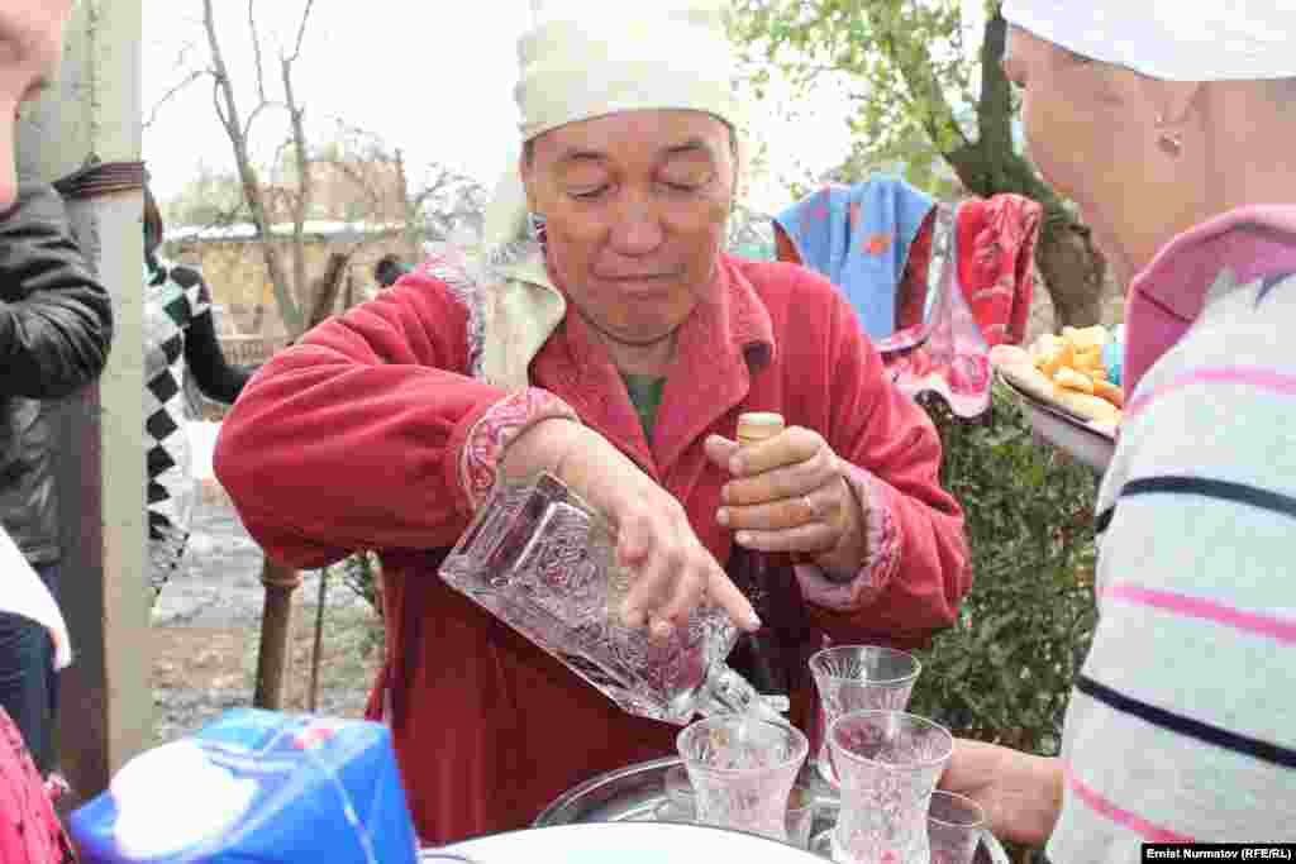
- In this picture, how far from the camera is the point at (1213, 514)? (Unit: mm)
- Approximately 724 millimeters
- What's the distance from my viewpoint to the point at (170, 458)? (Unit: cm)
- Approximately 185.8 centimeters
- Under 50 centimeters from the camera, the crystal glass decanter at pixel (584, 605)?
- No
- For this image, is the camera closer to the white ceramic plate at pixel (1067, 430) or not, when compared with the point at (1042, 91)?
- No
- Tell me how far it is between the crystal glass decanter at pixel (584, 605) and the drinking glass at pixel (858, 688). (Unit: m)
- Approximately 0.174 meters
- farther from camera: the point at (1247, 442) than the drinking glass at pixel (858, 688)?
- No
